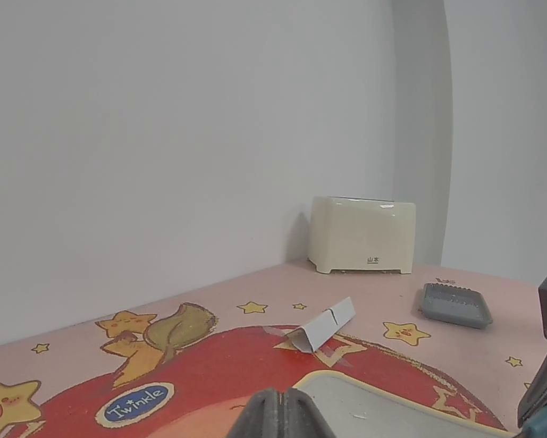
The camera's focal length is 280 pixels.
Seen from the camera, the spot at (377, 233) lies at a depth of 55.0 cm.
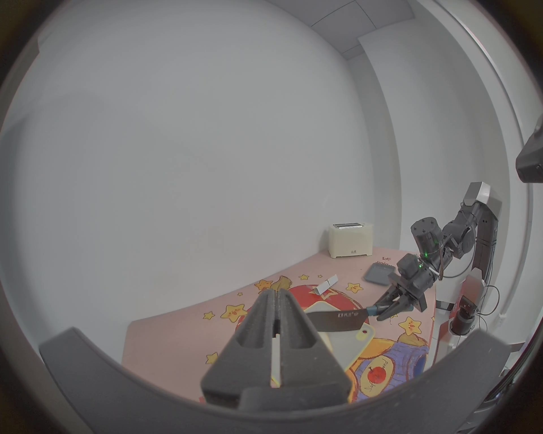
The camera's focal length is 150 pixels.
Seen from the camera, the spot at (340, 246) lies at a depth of 65.3 cm.
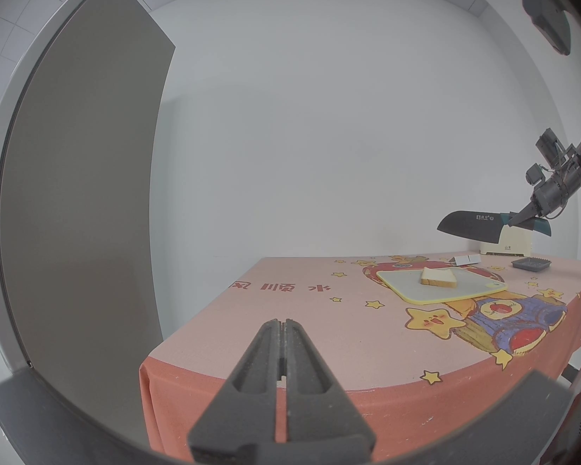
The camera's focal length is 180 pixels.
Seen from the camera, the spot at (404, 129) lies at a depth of 60.1 cm.
